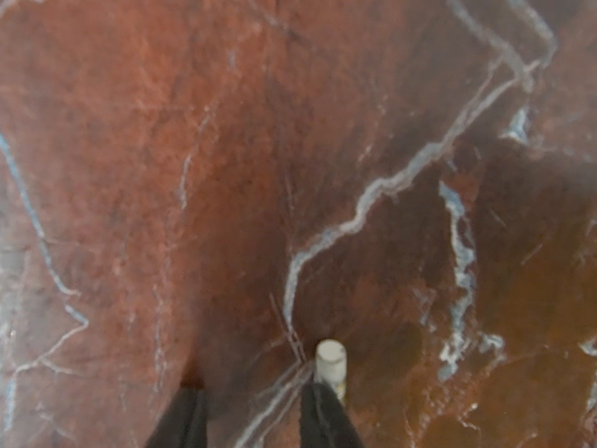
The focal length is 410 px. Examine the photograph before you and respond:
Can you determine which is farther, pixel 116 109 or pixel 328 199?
pixel 328 199

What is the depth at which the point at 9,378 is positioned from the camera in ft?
0.272

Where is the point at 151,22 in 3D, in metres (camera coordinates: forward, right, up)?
(0.063, -0.025, 0.031)

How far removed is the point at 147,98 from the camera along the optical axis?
67 mm

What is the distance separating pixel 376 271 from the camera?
0.324 ft

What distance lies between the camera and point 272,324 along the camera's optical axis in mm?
97

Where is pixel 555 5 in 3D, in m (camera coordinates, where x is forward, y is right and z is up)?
(0.083, 0.051, 0.041)

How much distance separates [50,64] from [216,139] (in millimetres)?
30

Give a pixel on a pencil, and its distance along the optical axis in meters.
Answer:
(329, 359), 0.104 meters

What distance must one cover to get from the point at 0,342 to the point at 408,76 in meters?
0.096

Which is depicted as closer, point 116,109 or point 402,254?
point 116,109

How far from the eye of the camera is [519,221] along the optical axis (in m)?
0.105

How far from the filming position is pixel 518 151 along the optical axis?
96 millimetres

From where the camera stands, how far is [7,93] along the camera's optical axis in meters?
0.061

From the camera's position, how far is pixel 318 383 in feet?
0.342

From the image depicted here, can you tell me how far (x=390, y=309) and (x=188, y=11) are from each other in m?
0.078

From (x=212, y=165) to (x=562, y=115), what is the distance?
0.255ft
